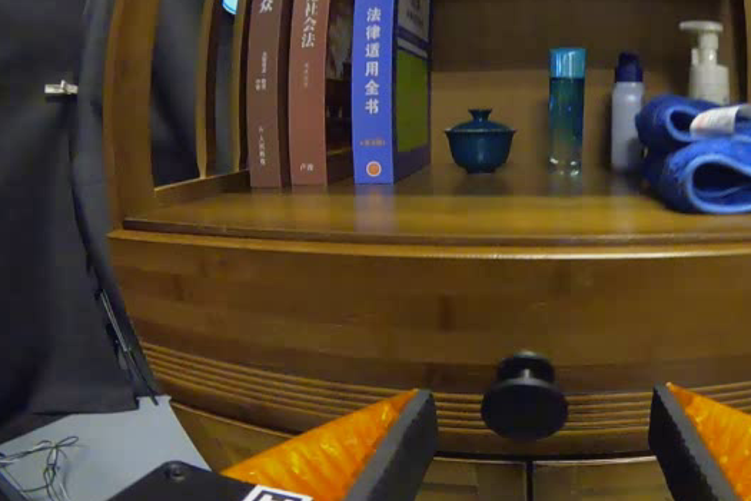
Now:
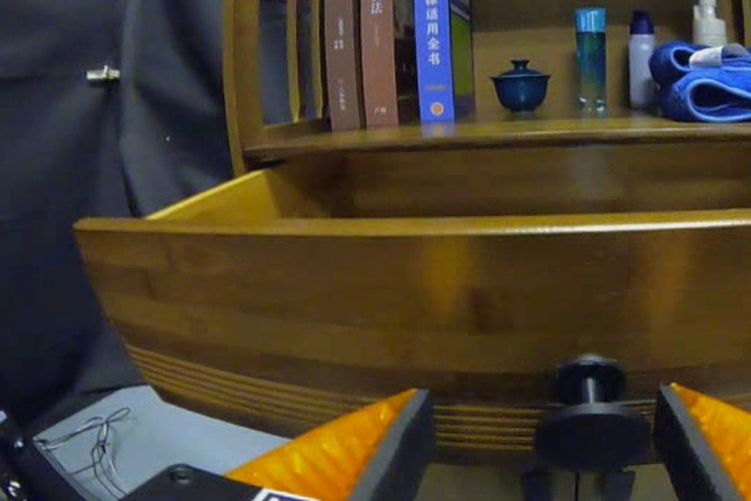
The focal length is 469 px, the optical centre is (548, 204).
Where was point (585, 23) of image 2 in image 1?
[561, 67]
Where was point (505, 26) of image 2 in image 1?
[468, 66]
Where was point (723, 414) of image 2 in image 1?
on the gripper
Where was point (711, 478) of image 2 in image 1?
on the gripper
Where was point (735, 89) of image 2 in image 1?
out of view
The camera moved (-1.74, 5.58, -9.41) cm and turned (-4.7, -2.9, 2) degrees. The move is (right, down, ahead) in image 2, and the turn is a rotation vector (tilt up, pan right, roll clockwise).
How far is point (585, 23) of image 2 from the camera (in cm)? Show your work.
Match in image 1: (561, 67)
Lens distortion: too large to triangulate
Depth: about 52.1 cm
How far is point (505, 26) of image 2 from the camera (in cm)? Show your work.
Match in image 1: (468, 66)
Lens distortion: too large to triangulate
Depth: about 61.8 cm
